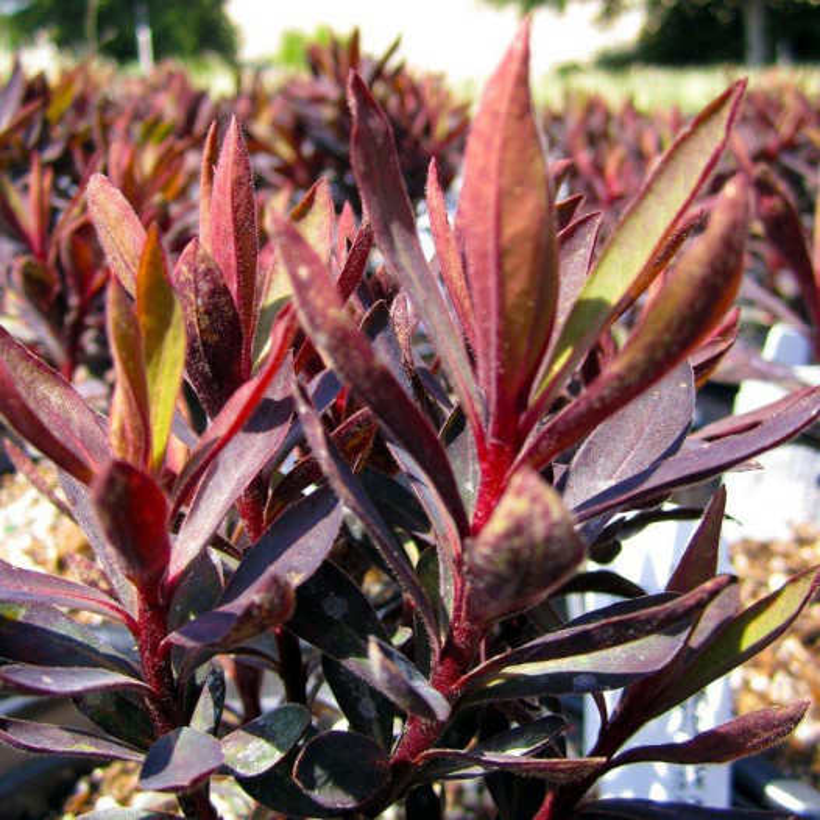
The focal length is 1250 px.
- Determine the physical width of the purple leaf located at (x=510, y=236). [metres]
= 0.01
- Is it the purple leaf located at (x=510, y=236) or the stem located at (x=292, y=666) that's closer to the camera?
= purple leaf
- how far is the purple leaf located at (x=510, y=236) from the stem located at (x=292, y=666) in real life
[metres]
= 0.10
- What's the distance to the green leaf located at (x=644, y=234) from the camera position? [metres]
= 0.15
